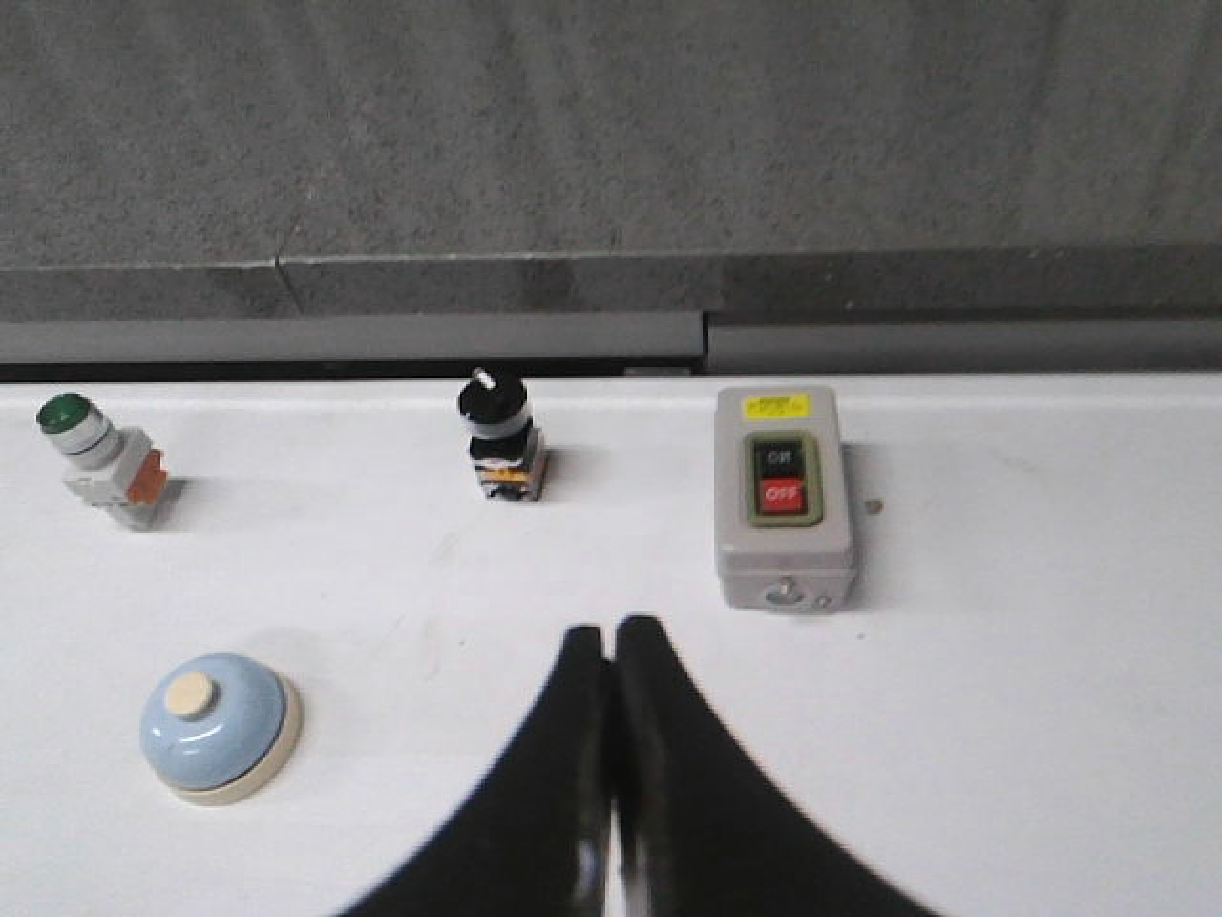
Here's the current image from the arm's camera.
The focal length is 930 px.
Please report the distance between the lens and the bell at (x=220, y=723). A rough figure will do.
38cm
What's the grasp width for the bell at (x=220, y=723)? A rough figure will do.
6cm
